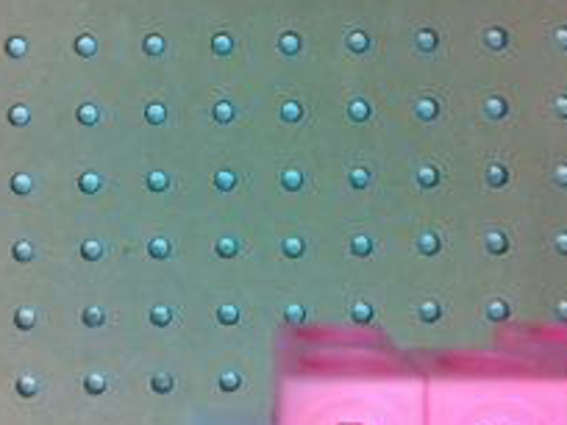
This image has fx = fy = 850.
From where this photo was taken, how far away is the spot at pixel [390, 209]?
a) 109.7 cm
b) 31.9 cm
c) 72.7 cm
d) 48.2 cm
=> b
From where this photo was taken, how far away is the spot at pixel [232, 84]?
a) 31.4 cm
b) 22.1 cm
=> a
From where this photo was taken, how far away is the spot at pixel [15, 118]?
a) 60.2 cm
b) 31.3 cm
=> b
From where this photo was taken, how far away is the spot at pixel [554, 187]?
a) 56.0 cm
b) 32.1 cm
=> b
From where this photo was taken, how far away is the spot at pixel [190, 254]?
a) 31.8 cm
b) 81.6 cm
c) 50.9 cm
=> a
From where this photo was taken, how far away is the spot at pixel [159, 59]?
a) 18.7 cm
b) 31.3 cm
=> b
